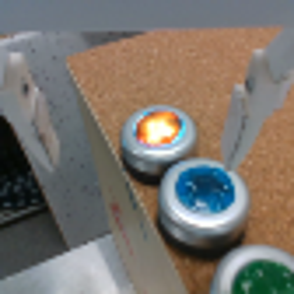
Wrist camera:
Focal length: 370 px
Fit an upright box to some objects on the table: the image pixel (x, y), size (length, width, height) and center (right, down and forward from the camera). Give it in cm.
- silver blue button light: [201, 204]; [6.7, 6.4, 4.5]; [4.4, 4.6, 28.3] cm

